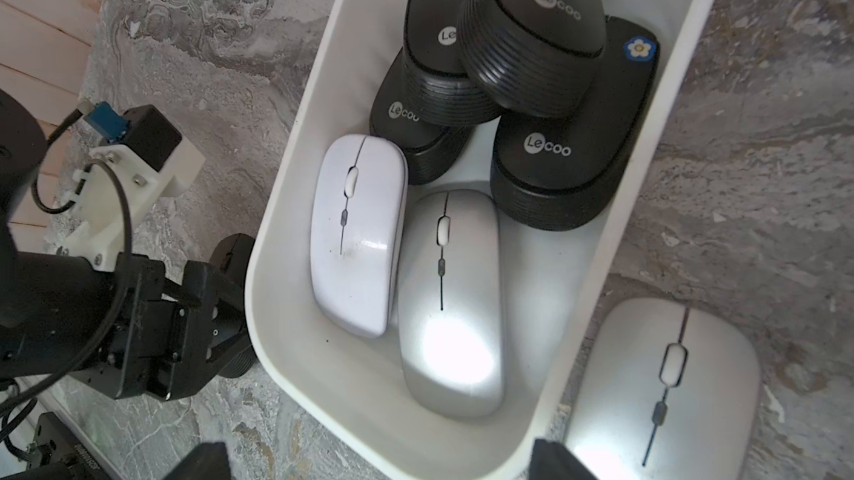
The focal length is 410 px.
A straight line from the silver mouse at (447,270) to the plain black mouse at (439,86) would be 8.4 centimeters long.
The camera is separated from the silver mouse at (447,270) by 20.8 centimeters.
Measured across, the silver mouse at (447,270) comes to 5.5 centimeters.
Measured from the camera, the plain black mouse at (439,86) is 19.0 centimeters away.
